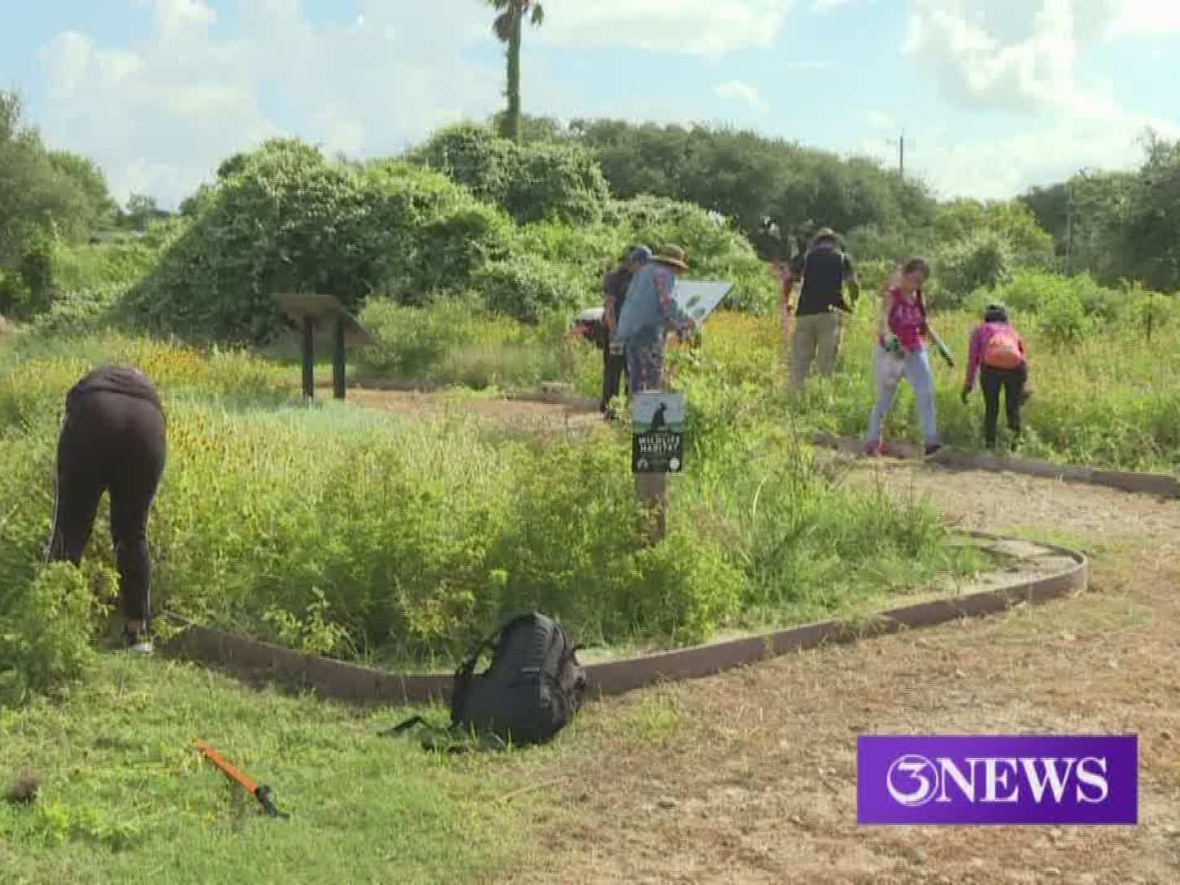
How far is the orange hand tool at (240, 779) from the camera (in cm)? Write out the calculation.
Edges: (200, 741), (285, 818)
Actual size across the line of sight ≈ 37.0 cm
Size in the image = sqrt((285 - 200)^2 + (818 - 741)^2) = 115 px
Focal length ≈ 1340 px
Depth = focal length * actual size / size in the image = 1340 * 37.0 / 115 = 431.1 cm
